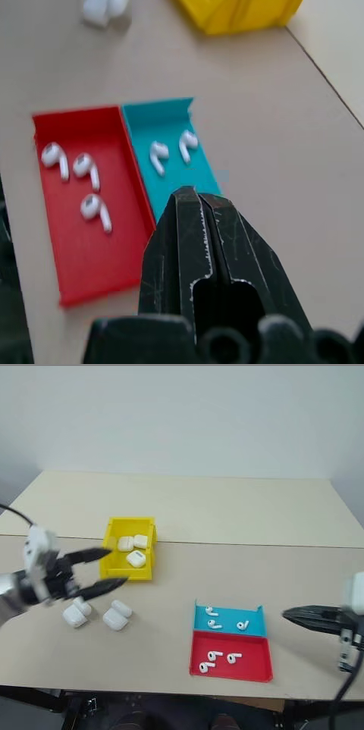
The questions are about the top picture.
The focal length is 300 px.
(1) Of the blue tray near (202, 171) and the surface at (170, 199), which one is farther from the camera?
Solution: The blue tray near (202, 171)
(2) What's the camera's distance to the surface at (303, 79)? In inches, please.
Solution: 14.7 inches
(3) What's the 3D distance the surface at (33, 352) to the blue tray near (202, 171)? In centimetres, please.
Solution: 18.6 centimetres
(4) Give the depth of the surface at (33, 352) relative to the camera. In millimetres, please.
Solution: 186 millimetres
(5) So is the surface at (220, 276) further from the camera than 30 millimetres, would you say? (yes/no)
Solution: Yes
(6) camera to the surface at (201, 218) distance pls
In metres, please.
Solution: 0.071 metres
